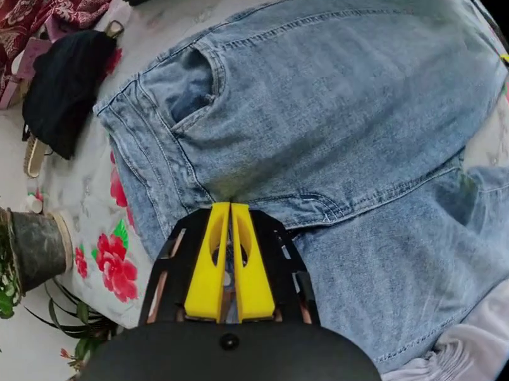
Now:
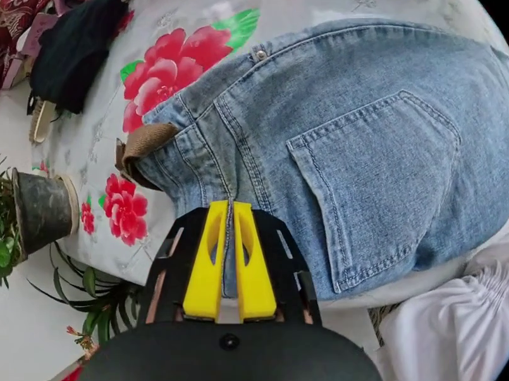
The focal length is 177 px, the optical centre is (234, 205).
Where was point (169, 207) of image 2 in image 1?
hidden
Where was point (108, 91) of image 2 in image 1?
[96, 143]
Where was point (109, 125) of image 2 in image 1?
[99, 184]
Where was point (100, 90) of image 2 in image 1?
[90, 139]
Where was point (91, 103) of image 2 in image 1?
[82, 151]
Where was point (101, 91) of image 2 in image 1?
[90, 142]
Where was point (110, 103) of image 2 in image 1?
[98, 159]
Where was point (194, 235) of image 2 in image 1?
on the gripper
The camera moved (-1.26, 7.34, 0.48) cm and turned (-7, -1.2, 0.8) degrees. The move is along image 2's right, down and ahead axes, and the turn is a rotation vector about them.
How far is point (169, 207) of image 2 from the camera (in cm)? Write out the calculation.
In image 1: hidden, so can't triangulate
Depth by eye ≈ 23.0 cm
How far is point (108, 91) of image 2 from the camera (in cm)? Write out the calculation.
In image 1: (96, 143)
Lens distortion: too large to triangulate
Depth by eye ≈ 24.0 cm
